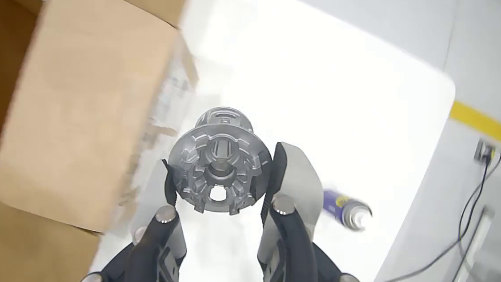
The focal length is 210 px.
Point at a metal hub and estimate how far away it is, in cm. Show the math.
Pixel: (219, 158)
Opposite edges: (187, 201), (253, 133)
Size in pixels = √((253 − 187)² + (201 − 133)²) = 95 px
Actual size ≈ 5.1 cm
Distance from the camera = focal length × actual size / size in pixels = 210 × 5.1 / 95 = 11.3 cm
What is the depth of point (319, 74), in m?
0.381
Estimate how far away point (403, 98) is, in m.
0.383
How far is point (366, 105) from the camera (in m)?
0.383
